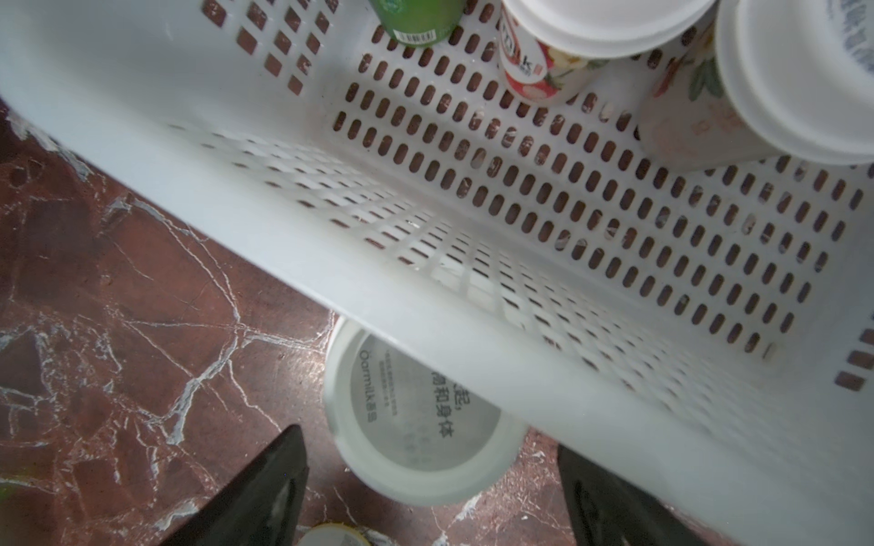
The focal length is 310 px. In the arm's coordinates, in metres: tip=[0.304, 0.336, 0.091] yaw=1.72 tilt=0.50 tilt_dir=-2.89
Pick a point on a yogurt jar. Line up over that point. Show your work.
Yogurt jar: pixel (406, 411)
Where the gripper would land: (433, 427)
Error right in the image ≈ -0.009 m
Error up in the image ≈ 0.004 m
Image right, in the arm's axes = (cos(yaw), sin(yaw)) = (cos(1.72), sin(1.72)) = (-0.149, 0.989)
Image up, in the arm's axes = (-sin(yaw), cos(yaw)) = (-0.989, -0.149)
Move = error right × image right + error up × image up = -0.009 × (-0.149, 0.989) + 0.004 × (-0.989, -0.149) = (-0.003, -0.009) m
Goal = tip + move = (0.304, 0.336) + (-0.003, -0.009) = (0.301, 0.327) m
Distance to move = √((-0.003)² + (-0.009)²) = 0.009 m
Lined up before the move (within 0.02 m)? 0.009 < 0.02, so yes
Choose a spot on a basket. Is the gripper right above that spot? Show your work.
Basket: pixel (426, 303)
Where the gripper would land: (433, 427)
Error right in the image ≈ 0.000 m
Error up in the image ≈ 0.042 m
Image right, in the arm's axes = (cos(yaw), sin(yaw)) = (cos(1.72), sin(1.72)) = (-0.149, 0.989)
Image up, in the arm's axes = (-sin(yaw), cos(yaw)) = (-0.989, -0.149)
Move = error right × image right + error up × image up = 0.000 × (-0.149, 0.989) + 0.042 × (-0.989, -0.149) = (-0.042, -0.006) m
Goal = tip + move = (0.304, 0.336) + (-0.042, -0.006) = (0.262, 0.330) m
Distance to move = √((-0.042)² + (-0.006)²) = 0.042 m
Lined up (within 0.02 m)? 0.042 ≥ 0.02, so no
